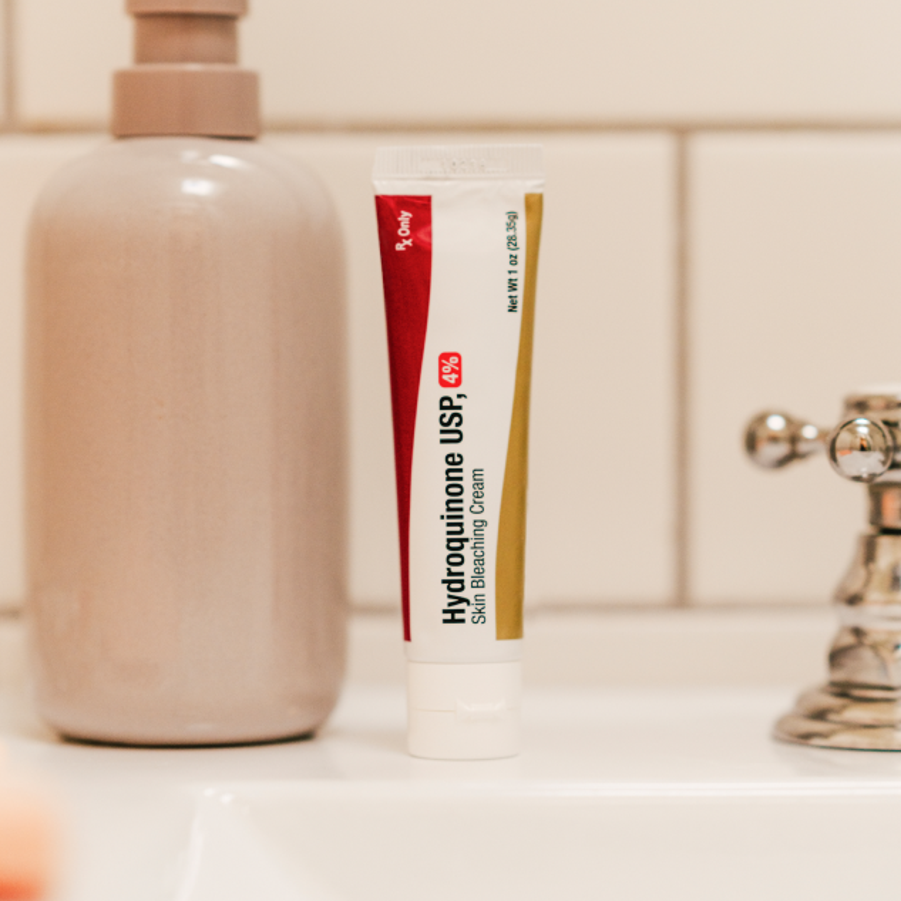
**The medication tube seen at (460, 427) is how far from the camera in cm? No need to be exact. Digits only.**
37

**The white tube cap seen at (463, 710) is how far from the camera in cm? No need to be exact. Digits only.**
38

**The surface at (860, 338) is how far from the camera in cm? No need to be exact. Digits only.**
47

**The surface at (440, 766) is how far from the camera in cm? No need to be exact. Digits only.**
38

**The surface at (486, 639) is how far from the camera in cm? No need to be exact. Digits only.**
37

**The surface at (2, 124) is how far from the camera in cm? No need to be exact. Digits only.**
47

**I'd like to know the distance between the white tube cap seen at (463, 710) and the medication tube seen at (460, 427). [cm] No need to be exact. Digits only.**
6

